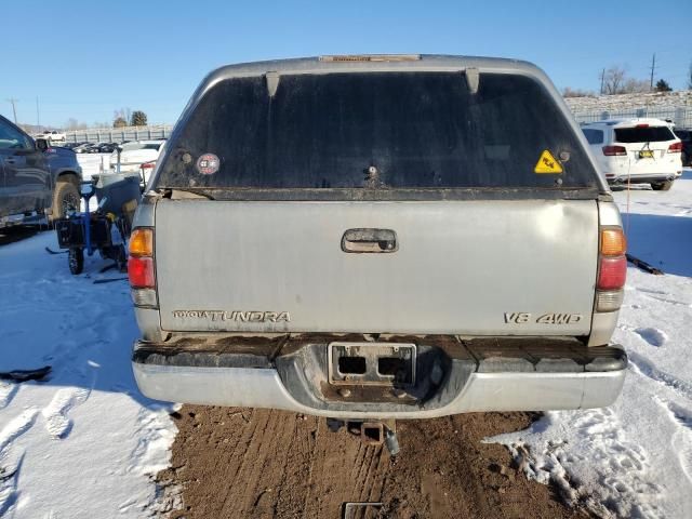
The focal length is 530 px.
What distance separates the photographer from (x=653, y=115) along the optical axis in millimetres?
36469

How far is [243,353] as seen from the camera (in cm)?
246

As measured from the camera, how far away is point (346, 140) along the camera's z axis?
267cm

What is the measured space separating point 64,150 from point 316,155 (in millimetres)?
10063

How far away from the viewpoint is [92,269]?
7.50 metres

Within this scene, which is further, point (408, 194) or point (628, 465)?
point (628, 465)

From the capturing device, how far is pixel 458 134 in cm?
268

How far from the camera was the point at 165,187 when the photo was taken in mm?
2619

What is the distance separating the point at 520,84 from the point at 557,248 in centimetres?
93

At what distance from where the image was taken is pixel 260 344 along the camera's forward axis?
2.55 metres

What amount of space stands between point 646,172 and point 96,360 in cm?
1429

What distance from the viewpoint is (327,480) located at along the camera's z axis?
2930mm

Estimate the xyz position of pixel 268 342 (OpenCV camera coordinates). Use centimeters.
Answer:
(-37, 40, 256)

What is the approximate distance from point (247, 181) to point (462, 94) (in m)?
1.20

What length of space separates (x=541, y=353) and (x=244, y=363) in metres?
1.36

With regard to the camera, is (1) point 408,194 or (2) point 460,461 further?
(2) point 460,461

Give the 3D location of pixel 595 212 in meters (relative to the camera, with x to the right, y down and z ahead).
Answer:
(1.12, -0.21, 2.39)

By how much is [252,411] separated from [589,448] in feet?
7.12

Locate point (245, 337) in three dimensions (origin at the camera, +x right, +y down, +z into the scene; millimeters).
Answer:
(-489, 384, 2596)

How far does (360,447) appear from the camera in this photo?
326cm

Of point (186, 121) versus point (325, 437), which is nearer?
point (186, 121)
